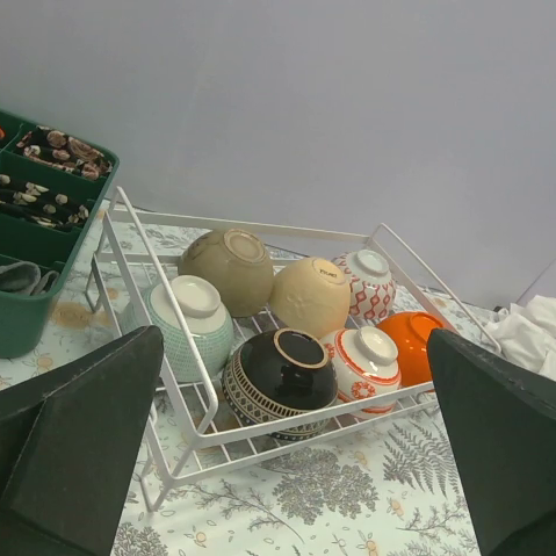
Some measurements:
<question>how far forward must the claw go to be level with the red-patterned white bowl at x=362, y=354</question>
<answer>About 16.5 centimeters</answer>
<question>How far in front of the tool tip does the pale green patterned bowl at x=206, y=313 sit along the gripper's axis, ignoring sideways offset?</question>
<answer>About 15.5 centimeters</answer>
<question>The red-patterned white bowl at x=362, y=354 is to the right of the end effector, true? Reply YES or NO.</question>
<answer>YES</answer>
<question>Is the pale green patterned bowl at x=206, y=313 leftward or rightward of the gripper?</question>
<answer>Left</answer>
